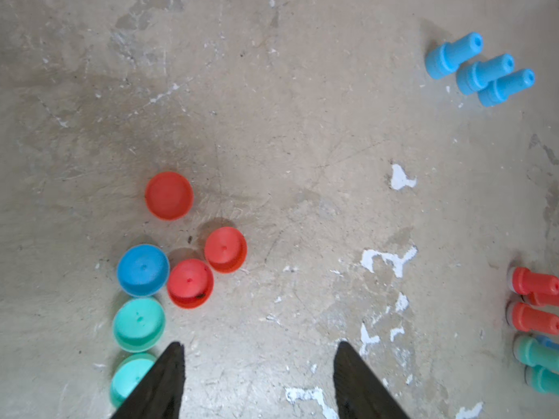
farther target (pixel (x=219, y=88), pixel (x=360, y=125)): pixel (x=360, y=125)
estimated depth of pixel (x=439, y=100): 27.1 centimetres
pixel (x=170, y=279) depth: 15.0 centimetres
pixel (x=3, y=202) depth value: 12.3 centimetres
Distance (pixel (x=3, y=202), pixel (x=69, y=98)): 5.9 centimetres
